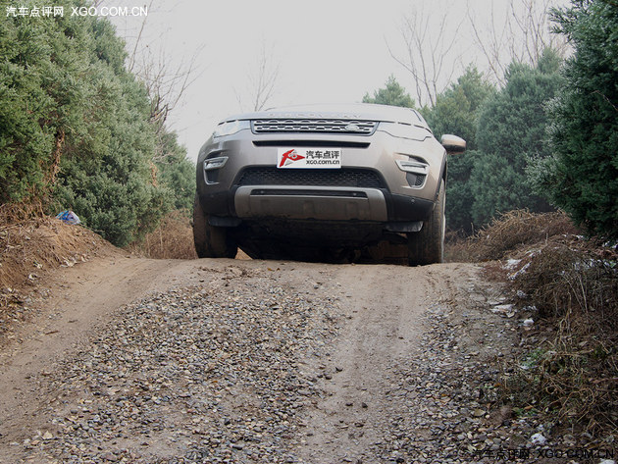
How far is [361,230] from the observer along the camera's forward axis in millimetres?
5938

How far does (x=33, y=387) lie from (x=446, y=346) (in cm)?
277

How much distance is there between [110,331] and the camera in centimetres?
459

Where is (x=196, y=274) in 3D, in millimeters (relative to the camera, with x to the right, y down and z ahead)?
(-1063, 399, 5656)

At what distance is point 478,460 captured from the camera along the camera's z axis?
2.94 m

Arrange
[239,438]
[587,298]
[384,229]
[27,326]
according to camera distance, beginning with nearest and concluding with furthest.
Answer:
[239,438] → [587,298] → [27,326] → [384,229]

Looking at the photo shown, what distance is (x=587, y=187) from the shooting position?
3814mm

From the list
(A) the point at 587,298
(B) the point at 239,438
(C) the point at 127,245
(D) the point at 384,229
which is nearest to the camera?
(B) the point at 239,438

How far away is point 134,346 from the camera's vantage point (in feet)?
14.1

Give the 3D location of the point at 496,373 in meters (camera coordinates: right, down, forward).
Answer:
(1.16, 0.87, 3.69)

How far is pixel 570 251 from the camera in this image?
458 centimetres

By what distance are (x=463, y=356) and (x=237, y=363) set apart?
1.52 meters

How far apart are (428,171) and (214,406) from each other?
3.11m

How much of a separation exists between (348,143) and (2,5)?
11.7ft

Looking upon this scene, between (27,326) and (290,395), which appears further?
(27,326)

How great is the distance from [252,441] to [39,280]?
3.42 meters

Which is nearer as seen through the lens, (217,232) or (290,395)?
(290,395)

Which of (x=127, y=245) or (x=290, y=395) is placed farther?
(x=127, y=245)

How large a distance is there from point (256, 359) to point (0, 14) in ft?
13.6

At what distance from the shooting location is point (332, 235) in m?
6.19

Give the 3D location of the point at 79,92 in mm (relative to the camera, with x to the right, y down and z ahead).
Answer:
(-2560, -1557, 6680)

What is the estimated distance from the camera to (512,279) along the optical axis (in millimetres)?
5125

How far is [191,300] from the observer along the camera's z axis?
5.05 meters
